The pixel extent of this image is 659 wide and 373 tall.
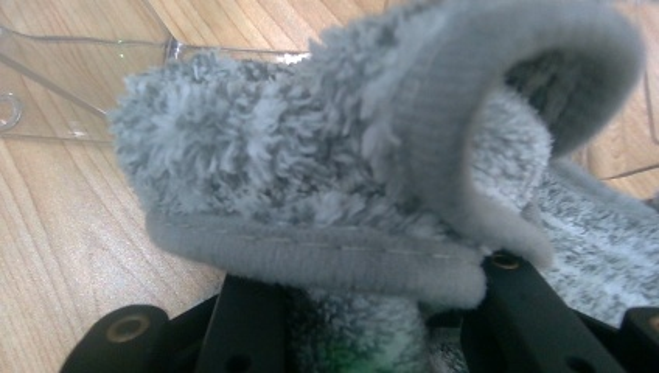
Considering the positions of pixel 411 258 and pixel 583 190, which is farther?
pixel 583 190

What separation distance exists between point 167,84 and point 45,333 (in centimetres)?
10.0

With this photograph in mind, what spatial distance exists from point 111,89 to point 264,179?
10.3cm

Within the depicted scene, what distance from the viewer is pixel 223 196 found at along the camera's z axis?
6.9cm

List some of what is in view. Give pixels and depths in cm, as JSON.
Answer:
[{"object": "rack", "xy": [76, 76], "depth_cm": 13.2}]

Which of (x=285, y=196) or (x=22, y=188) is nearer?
(x=285, y=196)

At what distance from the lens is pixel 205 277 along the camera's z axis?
114mm

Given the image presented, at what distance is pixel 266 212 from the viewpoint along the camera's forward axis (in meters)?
0.07

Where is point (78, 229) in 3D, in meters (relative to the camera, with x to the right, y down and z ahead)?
(-0.088, 0.015, 0.118)

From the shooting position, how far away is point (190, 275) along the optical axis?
114 mm

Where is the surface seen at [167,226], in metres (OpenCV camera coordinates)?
(-0.034, 0.008, 0.071)

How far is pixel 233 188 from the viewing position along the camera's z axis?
0.07 m

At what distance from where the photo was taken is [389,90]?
0.06m

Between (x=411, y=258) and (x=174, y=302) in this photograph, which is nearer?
(x=411, y=258)

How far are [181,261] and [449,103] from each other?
0.10m

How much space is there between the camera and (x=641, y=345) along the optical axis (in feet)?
0.18

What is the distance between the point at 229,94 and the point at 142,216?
74 mm

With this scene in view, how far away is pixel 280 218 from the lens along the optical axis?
0.07 metres
